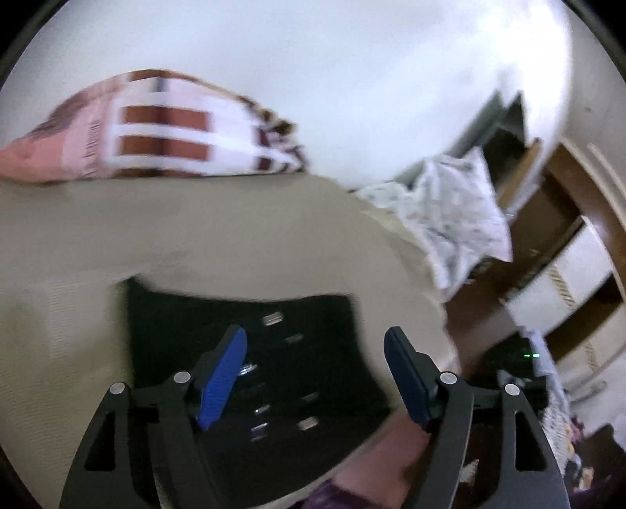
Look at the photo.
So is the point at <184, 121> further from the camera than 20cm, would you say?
yep

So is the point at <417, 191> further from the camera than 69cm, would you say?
yep

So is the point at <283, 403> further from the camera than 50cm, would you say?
nope

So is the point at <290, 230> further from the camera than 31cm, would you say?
yep

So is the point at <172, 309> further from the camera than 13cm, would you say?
yep

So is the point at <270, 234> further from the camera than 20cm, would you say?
yep

